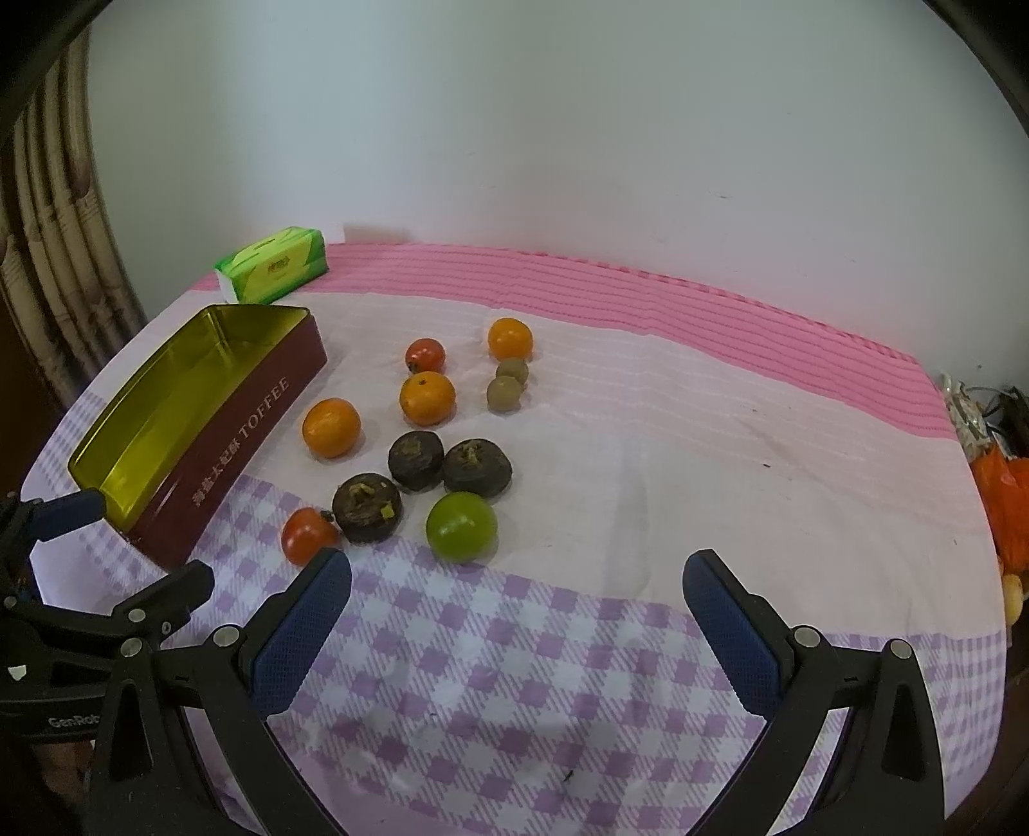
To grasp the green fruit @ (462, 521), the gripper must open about 3.7 cm.
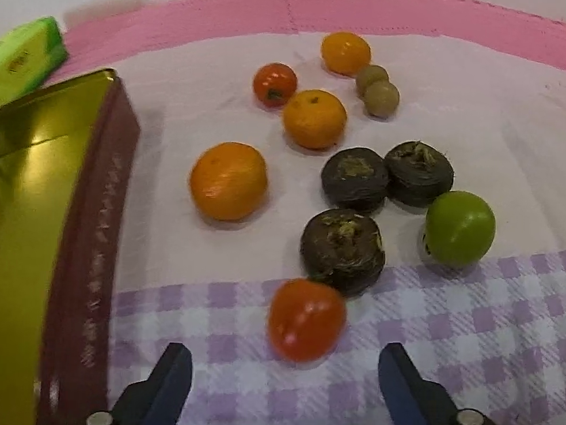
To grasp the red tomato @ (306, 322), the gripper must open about 2.9 cm.
